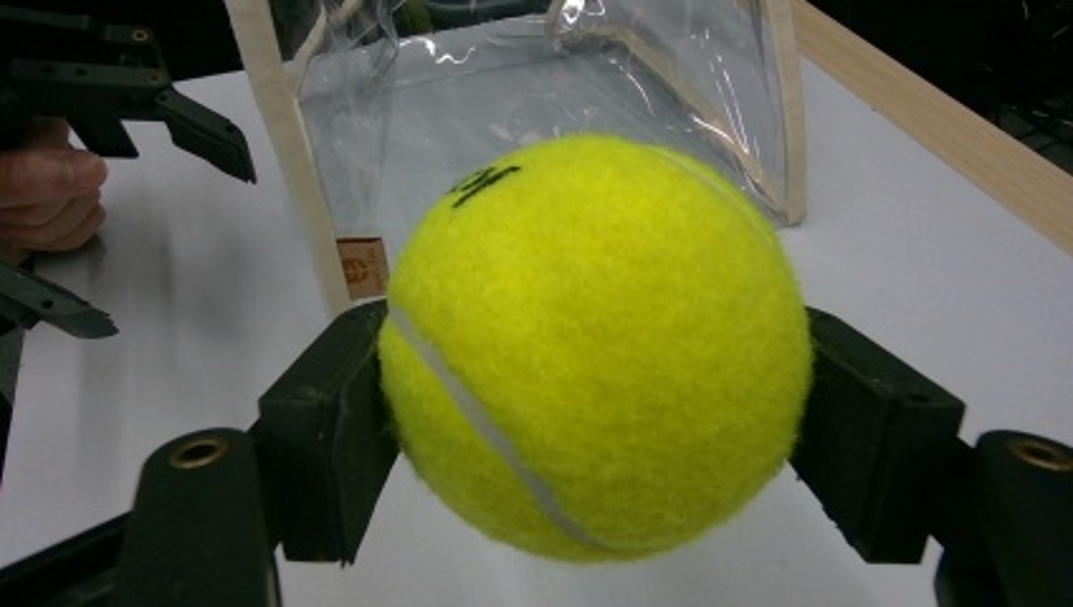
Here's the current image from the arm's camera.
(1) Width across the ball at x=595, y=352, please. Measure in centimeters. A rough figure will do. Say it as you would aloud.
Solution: six centimetres
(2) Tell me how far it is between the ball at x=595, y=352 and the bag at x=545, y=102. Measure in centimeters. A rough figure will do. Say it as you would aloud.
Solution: thirty-three centimetres
